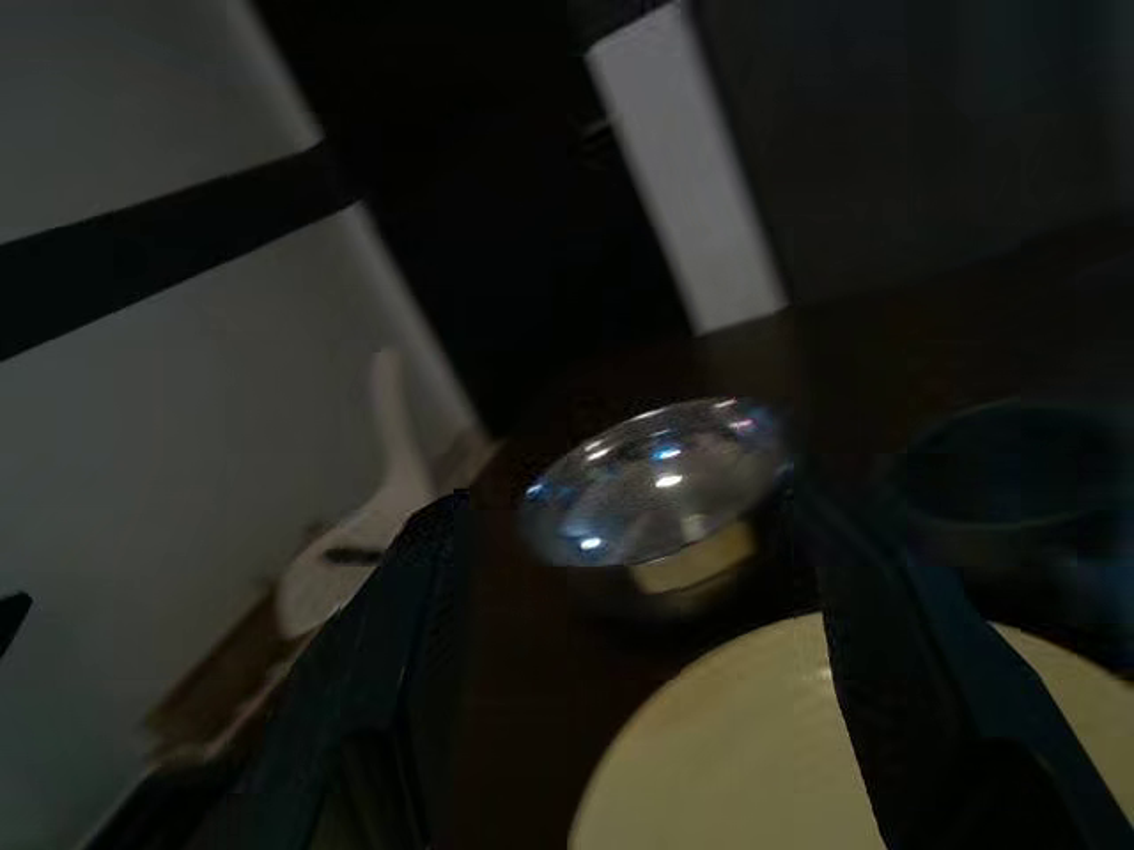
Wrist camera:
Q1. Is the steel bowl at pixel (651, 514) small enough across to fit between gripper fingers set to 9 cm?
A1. no

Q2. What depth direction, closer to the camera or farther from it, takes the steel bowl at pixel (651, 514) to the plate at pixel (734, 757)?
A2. closer

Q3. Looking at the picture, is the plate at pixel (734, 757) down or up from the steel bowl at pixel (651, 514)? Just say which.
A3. down

